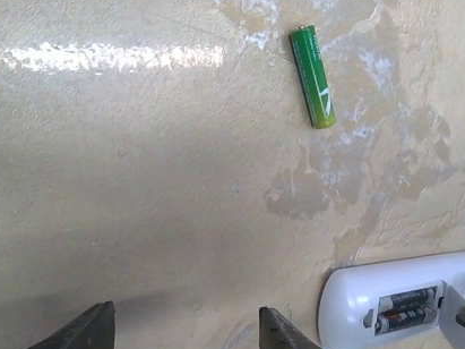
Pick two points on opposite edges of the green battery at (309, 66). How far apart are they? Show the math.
Actual size ~ 4.3 cm
Edges: (300, 28), (324, 129)
Size in the image = sqrt((324 - 300)**2 + (129 - 28)**2) = 104 px
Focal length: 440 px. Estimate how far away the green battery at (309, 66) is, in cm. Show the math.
Distance from the camera = focal length * actual size / size in the image = 440 * 4.3 / 104 = 18.2 cm
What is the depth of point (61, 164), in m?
0.159
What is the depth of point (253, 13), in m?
0.179
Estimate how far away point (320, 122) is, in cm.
19.7
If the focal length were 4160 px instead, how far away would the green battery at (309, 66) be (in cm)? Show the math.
Distance from the camera = focal length * actual size / size in the image = 4160 * 4.3 / 104 = 172.0 cm
